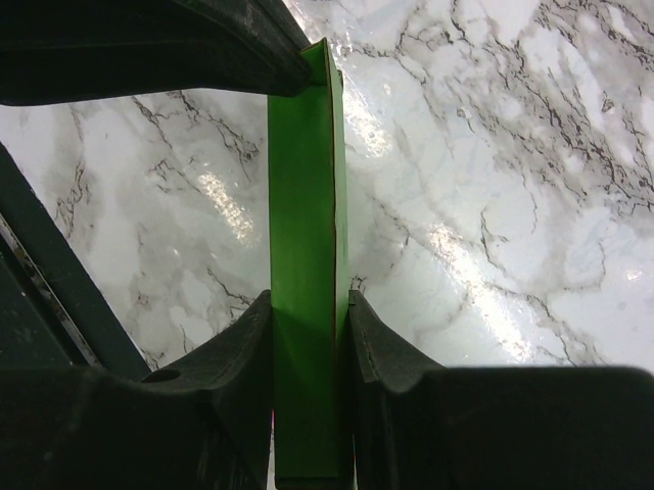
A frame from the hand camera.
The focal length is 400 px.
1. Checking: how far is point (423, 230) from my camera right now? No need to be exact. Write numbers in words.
Two hundred five millimetres.
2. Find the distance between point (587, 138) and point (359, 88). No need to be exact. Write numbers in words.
One hundred fifteen millimetres.
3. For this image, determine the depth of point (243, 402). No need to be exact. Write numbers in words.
Seventy-eight millimetres.
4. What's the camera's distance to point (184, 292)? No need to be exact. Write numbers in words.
Two hundred eighteen millimetres.
